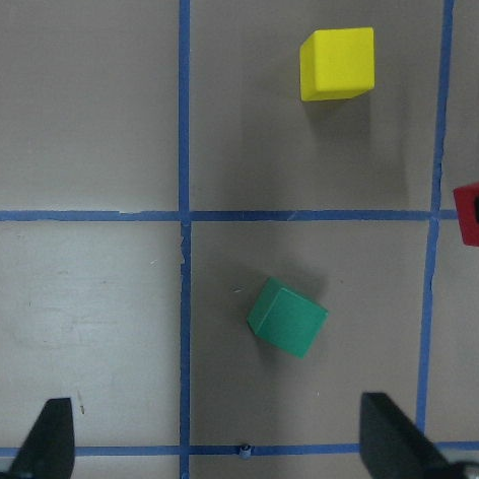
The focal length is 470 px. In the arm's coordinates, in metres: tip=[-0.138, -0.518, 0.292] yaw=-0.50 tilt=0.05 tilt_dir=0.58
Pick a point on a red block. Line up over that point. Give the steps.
Red block: pixel (476, 200)
Going straight down, the gripper lands at: (184, 275)
Gap right in the picture ≈ 0.221 m
Gap up in the picture ≈ 0.067 m
Picture right, in the arm's axes = (cos(yaw), sin(yaw)) = (cos(-0.50), sin(-0.50)) = (0.878, -0.479)
Picture up, in the arm's axes = (-sin(yaw), cos(yaw)) = (0.479, 0.878)
Move = gap right × picture right + gap up × picture up = 0.221 × (0.878, -0.479) + 0.067 × (0.479, 0.878) = (0.226, -0.047) m
Goal = tip + move = (-0.138, -0.518) + (0.226, -0.047) = (0.088, -0.565) m
Distance to move = √(0.226² + (-0.047)²) = 0.231 m
Lined up to begin with (within 0.02 m)? 0.231 ≥ 0.02, so no
